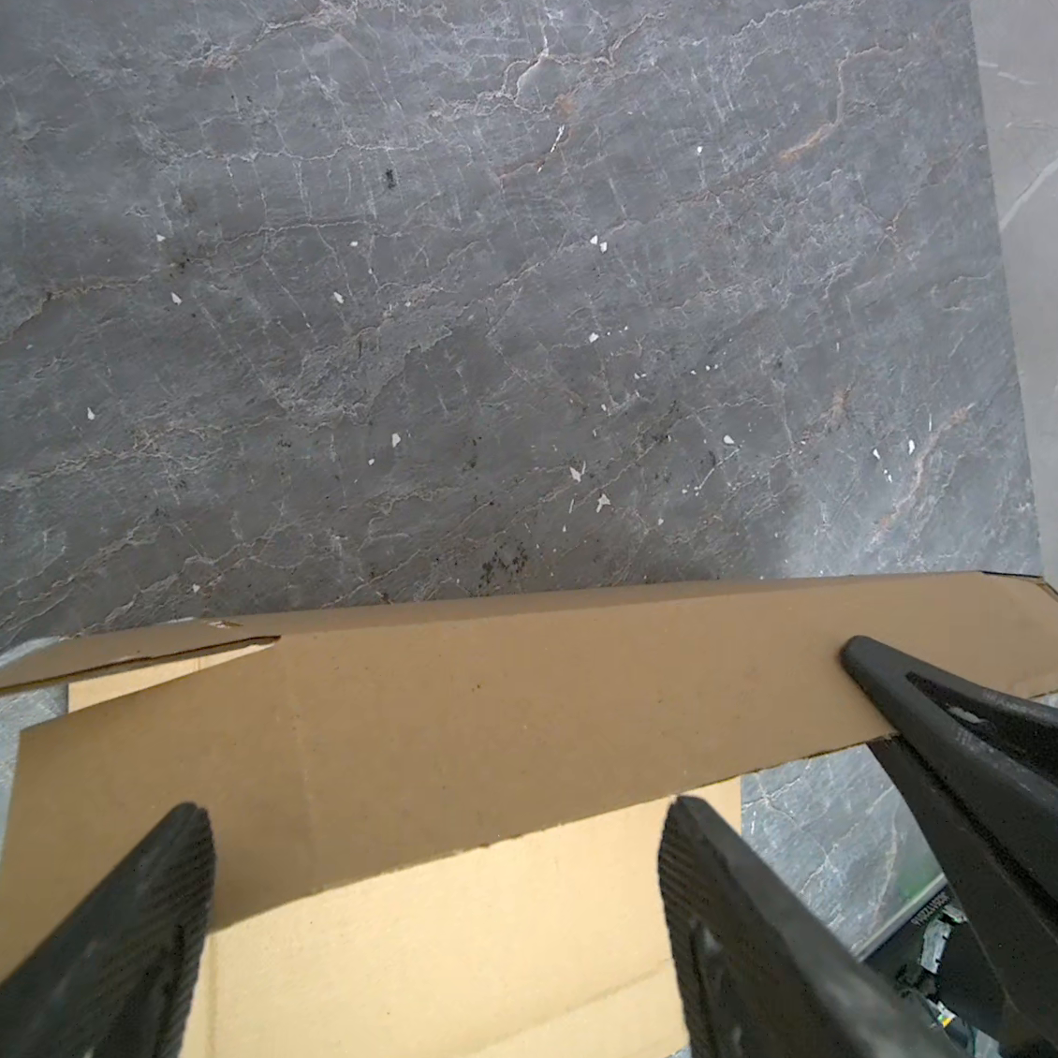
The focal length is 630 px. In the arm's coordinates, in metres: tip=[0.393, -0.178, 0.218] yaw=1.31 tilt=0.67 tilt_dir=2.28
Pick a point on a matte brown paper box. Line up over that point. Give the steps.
Matte brown paper box: at (436, 763)
Where the gripper would land: (390, 799)
Error right in the image ≈ 0.012 m
Error up in the image ≈ 0.003 m
Image right, in the arm's axes = (cos(yaw), sin(yaw)) = (cos(1.31), sin(1.31)) = (0.258, 0.966)
Image up, in the arm's axes = (-sin(yaw), cos(yaw)) = (-0.966, 0.258)
Move = error right · image right + error up · image up = 0.012 · (0.258, 0.966) + 0.003 · (-0.966, 0.258) = (0.000, 0.012) m
New position = tip + move = (0.393, -0.178) + (0.000, 0.012) = (0.393, -0.166) m
Length of the move = √(0.000² + 0.012²) = 0.012 m
Lined up already (within 0.02 m)? 0.012 < 0.02, so yes
